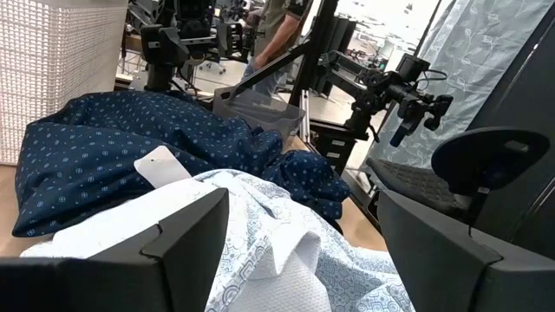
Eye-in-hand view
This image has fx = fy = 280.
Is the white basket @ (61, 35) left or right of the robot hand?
Left
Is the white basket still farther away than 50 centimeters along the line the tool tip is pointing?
No
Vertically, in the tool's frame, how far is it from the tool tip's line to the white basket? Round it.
Up by 8 centimeters
